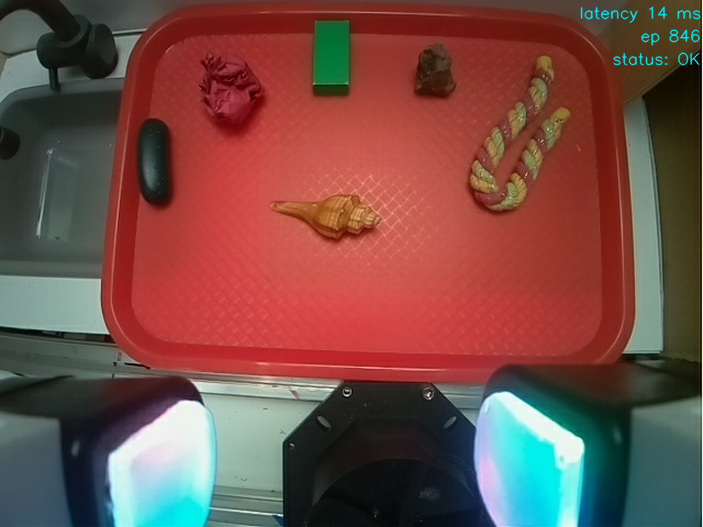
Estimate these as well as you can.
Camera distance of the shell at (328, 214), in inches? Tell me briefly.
Around 11 in.
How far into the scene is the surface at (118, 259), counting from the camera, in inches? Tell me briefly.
Its depth is about 11 in.
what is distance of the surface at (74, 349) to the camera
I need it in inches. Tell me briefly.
The camera is 12 in from the surface at (74, 349).
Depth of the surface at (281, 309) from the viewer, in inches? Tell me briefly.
The depth is 11 in.
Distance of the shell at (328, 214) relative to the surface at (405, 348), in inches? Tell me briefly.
Best guess: 5 in.
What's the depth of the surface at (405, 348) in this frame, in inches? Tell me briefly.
The surface at (405, 348) sits about 11 in away.
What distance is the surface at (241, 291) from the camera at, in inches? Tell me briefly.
11 in from the camera.
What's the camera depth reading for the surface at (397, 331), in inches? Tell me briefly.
11 in.
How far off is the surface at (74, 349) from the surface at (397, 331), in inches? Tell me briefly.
That's roughly 11 in.
